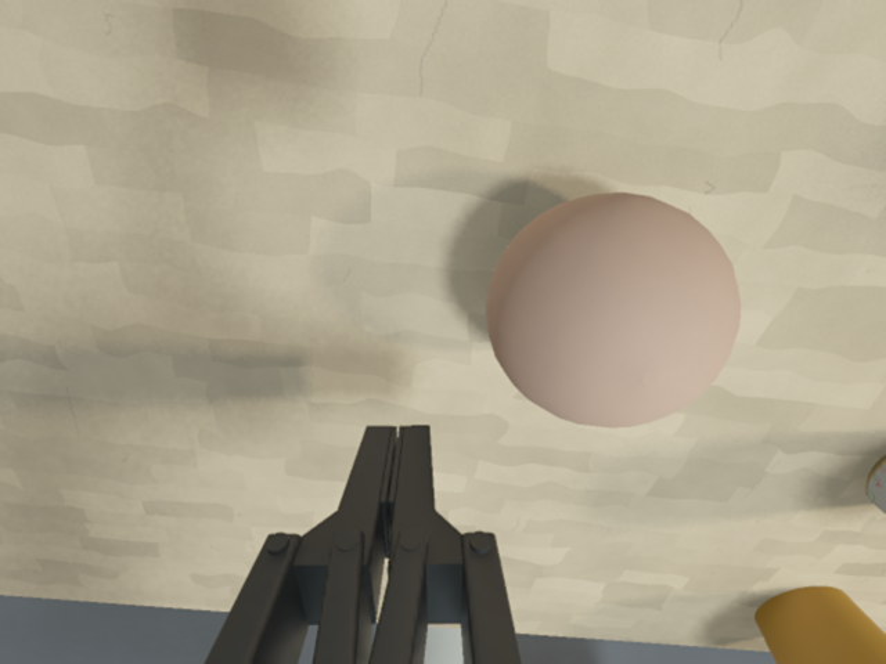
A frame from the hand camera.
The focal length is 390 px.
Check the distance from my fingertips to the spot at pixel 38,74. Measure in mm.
It's 157mm.
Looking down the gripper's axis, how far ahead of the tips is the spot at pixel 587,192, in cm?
Roughly 4.0cm.
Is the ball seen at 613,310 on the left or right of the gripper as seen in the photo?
I'm going with right.
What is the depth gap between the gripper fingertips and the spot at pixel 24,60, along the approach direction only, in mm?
Approx. 40mm.
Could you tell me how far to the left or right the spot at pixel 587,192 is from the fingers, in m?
Approximately 0.063m right.
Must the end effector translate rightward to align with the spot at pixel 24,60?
no
